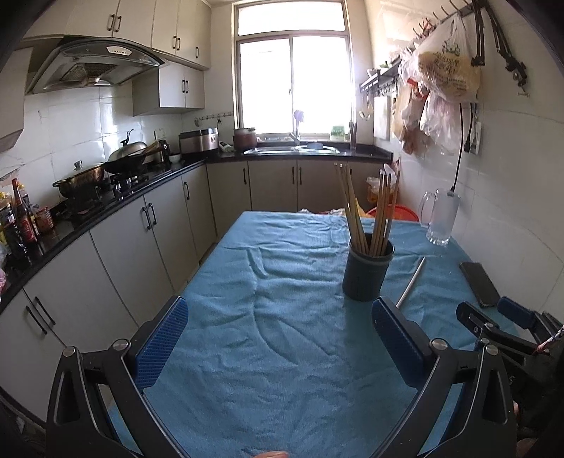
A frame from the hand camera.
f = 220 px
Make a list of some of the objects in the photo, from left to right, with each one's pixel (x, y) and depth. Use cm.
- metal cooking pot: [127, 149]; 99.0 cm
- rice cooker: [206, 140]; 153.3 cm
- blue tablecloth: [271, 353]; 28.0 cm
- dark gray cup: [364, 276]; 33.8 cm
- plastic bag: [374, 182]; 130.4 cm
- plastic bag: [440, 120]; 57.6 cm
- clear glass mug: [446, 204]; 47.1 cm

